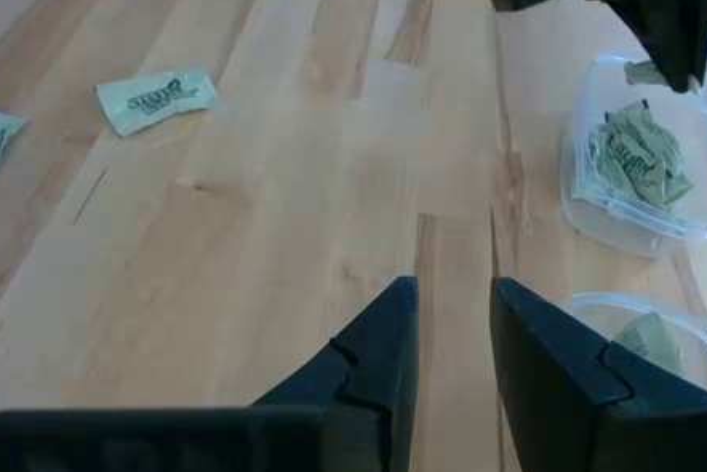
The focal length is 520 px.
Taking depth into account, the green-and-white packet located at 143,100 and the container located at 605,312 are 266 millimetres apart.
The container located at 605,312 and the green-and-white packet located at 143,100 differ in depth, and the closer of them is the container.
The maximum extent of the green-and-white packet located at 143,100 is roughly 58 millimetres.
